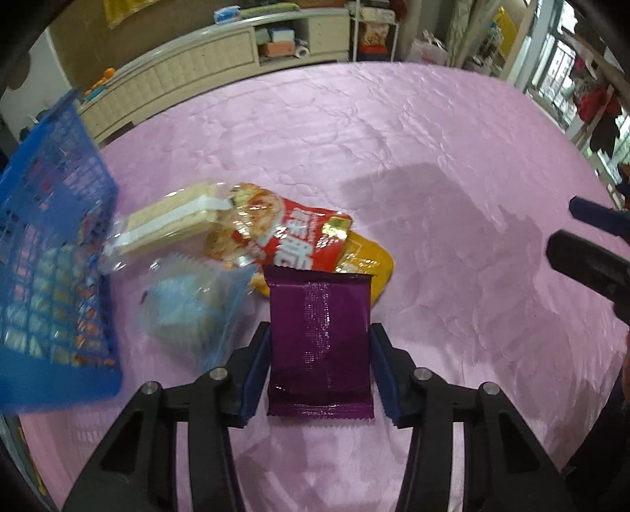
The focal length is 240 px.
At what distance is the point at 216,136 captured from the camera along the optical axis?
0.189m

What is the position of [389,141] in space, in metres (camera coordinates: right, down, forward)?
(0.062, -0.108, 0.186)

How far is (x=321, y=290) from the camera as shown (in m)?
0.107

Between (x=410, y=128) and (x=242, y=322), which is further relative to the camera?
(x=410, y=128)

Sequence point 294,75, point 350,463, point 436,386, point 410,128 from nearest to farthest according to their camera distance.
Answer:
point 436,386
point 350,463
point 410,128
point 294,75

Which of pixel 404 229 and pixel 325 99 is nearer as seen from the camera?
pixel 404 229

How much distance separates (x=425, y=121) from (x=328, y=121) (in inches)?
4.23

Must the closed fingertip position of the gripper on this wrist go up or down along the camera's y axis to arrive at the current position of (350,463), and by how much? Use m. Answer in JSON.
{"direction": "down", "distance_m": 0.071}

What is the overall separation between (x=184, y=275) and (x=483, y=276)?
0.186m

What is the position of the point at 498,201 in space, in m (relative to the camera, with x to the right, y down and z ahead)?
(0.158, -0.056, 0.164)

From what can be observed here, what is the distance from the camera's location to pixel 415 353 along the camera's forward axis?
4.68 inches

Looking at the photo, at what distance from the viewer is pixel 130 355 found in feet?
0.373

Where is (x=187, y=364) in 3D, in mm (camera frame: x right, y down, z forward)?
(-75, 57, 114)

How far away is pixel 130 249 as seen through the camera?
132mm

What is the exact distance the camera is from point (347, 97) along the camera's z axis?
0.712ft

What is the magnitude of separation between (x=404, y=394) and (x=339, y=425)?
6.1 centimetres

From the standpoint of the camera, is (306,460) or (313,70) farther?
(313,70)

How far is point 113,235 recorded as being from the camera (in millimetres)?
143

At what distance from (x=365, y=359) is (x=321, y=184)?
0.388 feet

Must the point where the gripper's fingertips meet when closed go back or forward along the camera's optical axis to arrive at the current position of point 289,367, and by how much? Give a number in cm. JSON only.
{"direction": "back", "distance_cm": 2.9}

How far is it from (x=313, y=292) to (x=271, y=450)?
0.293 ft

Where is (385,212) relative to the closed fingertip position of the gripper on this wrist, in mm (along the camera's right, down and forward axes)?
(45, -69, 24)

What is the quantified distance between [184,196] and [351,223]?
0.111 m

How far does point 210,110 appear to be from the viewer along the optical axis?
21.0cm

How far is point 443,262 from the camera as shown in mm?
140

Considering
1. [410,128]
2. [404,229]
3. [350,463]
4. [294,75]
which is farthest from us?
[294,75]

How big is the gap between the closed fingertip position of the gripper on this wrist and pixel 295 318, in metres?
0.030
